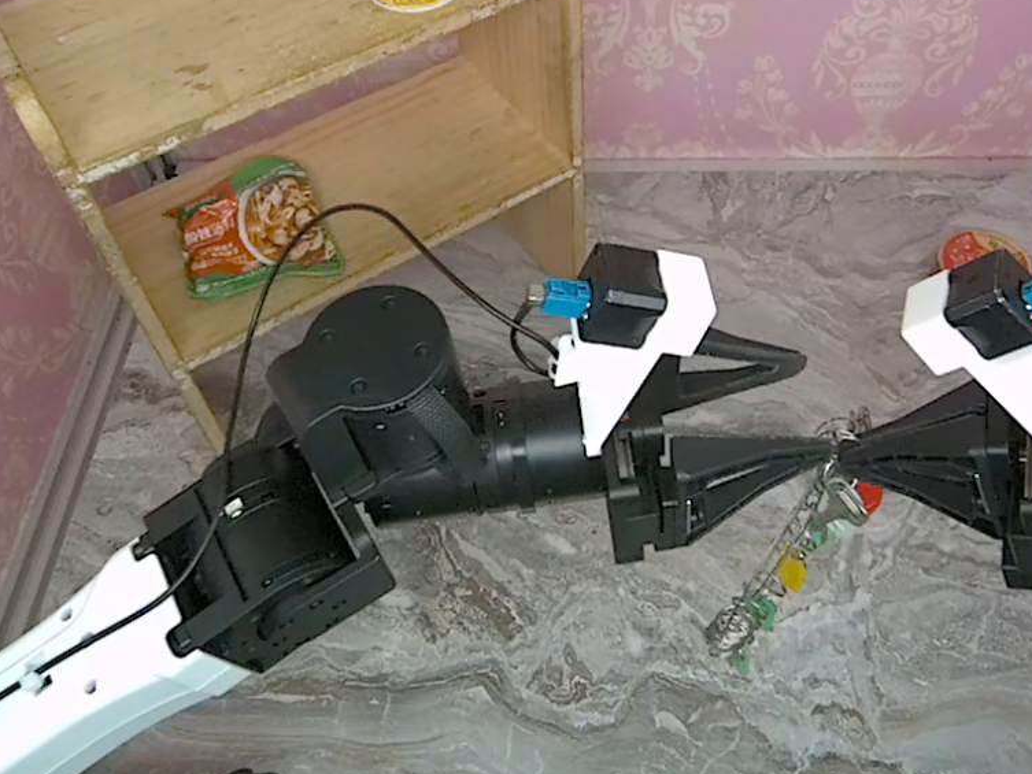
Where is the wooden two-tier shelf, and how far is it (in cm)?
(267, 119), 68.9 cm
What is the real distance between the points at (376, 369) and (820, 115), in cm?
92.5
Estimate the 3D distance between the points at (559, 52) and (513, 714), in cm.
54.6
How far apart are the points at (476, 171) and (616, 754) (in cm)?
50.9
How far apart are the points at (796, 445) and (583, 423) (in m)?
0.093
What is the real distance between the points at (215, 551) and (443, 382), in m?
0.125
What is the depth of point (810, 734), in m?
0.818
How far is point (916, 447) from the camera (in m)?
0.459
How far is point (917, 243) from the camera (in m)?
1.169
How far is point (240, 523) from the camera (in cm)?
42.3
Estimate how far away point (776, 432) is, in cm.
100.1
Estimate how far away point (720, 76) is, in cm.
117.1
